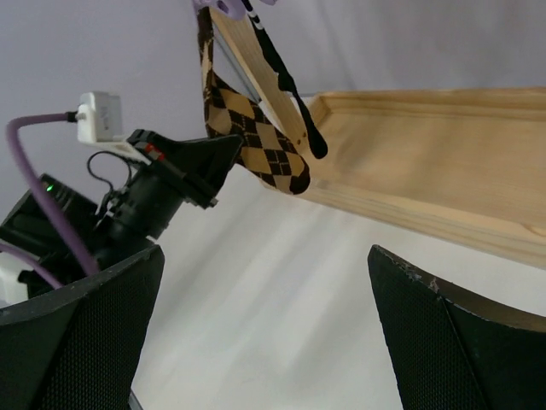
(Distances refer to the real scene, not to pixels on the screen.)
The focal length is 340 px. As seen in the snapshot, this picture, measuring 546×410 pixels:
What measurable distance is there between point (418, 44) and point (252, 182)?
1.331ft

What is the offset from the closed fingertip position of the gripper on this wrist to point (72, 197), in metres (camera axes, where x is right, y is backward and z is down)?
(-0.179, -0.152, -0.029)

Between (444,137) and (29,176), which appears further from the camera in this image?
(444,137)

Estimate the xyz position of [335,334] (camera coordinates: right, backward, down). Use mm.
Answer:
(78, -416, 158)

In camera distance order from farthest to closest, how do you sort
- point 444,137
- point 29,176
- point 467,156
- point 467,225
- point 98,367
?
point 444,137, point 467,156, point 467,225, point 29,176, point 98,367

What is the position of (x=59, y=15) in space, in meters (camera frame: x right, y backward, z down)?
(-0.431, -0.667, -0.387)

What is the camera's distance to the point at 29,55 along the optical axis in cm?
65.2

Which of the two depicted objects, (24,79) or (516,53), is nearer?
(516,53)

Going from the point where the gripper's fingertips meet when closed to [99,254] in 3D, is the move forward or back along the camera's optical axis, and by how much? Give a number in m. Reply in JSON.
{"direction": "forward", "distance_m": 0.164}

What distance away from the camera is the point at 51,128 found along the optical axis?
702 mm

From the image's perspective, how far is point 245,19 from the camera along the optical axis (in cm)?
52.8

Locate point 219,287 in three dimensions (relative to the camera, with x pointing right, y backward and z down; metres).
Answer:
(-0.091, -0.569, 0.135)

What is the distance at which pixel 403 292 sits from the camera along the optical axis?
11.3 centimetres

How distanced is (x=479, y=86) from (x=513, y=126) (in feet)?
0.46

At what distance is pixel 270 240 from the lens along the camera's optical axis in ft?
1.90

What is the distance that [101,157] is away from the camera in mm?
778

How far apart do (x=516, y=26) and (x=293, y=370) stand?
0.57m

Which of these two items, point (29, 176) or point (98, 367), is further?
point (29, 176)

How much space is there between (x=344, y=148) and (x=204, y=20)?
1.184 ft

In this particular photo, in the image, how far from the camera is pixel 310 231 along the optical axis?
54.8 cm

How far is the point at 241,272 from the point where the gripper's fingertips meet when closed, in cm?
42.8

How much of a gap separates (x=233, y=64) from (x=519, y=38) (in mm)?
673

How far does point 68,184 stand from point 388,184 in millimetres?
680

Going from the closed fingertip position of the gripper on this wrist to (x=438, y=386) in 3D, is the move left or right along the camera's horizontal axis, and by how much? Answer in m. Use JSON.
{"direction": "right", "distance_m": 0.049}

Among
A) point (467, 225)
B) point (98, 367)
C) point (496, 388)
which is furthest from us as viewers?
point (467, 225)

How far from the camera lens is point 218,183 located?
38.2 cm

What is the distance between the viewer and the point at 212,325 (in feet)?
1.72
